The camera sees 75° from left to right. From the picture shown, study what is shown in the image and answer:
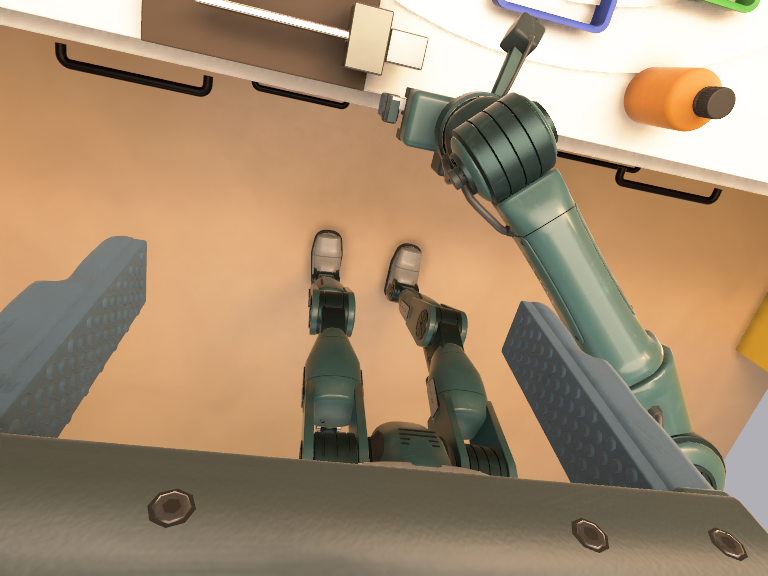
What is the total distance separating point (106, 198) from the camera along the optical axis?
57.15 inches

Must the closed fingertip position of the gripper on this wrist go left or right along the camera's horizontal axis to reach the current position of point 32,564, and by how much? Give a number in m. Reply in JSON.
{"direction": "left", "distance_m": 0.019}

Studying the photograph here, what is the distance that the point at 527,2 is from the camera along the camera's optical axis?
1.899 feet

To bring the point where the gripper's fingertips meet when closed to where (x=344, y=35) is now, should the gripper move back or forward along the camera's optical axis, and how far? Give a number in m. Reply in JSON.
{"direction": "forward", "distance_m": 0.353}

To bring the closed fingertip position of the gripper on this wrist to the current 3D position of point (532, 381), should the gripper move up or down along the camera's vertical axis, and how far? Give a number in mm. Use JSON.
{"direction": "down", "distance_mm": 23}

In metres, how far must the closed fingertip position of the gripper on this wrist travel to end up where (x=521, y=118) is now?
0.242

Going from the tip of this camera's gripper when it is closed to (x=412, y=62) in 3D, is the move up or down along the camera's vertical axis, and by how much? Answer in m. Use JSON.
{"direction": "up", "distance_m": 0.237}

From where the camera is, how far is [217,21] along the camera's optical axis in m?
0.529

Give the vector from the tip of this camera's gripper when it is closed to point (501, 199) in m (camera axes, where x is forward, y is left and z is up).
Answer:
(0.214, -0.099, 0.068)

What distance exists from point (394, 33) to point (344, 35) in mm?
50

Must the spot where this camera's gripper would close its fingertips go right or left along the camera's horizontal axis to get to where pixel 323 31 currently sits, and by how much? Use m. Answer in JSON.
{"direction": "left", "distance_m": 0.047}

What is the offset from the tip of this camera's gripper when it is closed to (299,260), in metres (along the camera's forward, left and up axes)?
(1.447, 0.256, 0.091)

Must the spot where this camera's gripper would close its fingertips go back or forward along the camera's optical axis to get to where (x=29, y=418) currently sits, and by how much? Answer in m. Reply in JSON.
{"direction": "back", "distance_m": 0.069}

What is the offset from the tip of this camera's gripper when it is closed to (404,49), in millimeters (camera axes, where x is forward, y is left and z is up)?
(361, -34, 247)

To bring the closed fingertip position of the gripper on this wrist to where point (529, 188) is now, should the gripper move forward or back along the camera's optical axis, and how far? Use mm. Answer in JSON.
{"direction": "forward", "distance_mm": 207}

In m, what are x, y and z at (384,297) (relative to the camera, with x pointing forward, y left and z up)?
(1.689, -0.002, -0.032)

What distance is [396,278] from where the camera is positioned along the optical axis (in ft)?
5.172

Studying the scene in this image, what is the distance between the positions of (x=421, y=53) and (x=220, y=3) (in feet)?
0.659

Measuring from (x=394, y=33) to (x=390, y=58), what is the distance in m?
0.023

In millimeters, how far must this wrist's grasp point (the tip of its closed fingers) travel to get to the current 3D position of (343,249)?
1460
